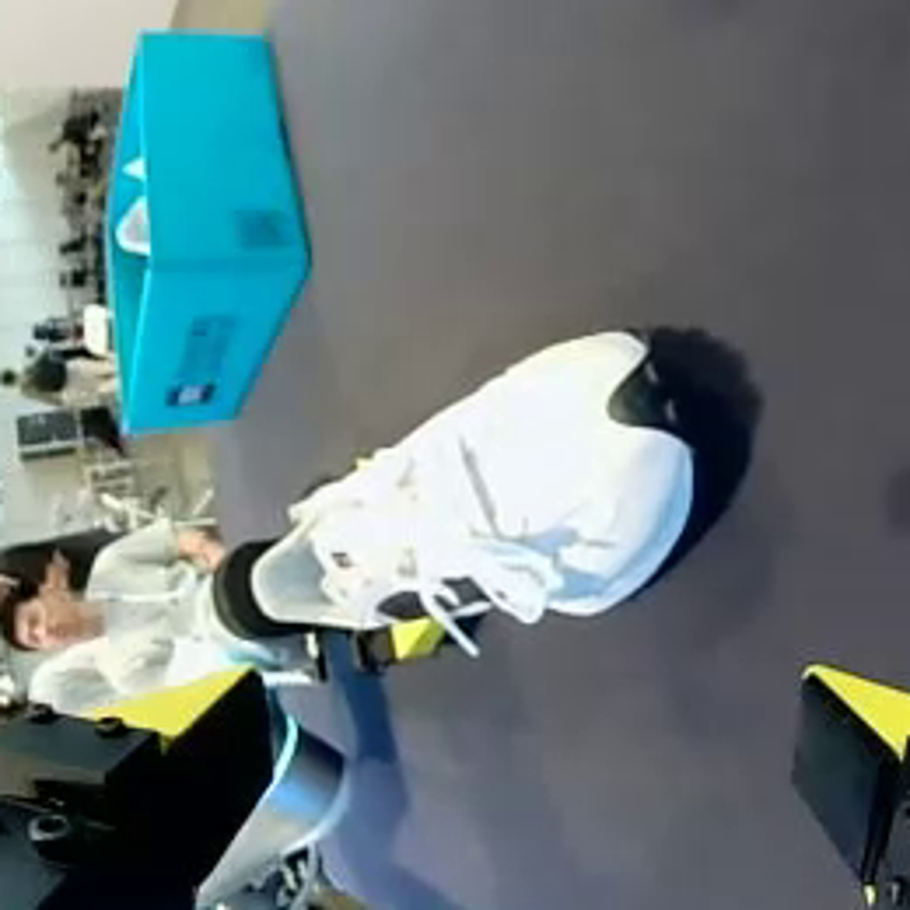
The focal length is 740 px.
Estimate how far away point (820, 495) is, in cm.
24.6
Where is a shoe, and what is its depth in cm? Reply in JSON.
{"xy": [537, 498], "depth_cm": 26.6}
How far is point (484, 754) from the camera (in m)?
0.463
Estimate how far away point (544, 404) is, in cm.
26.7
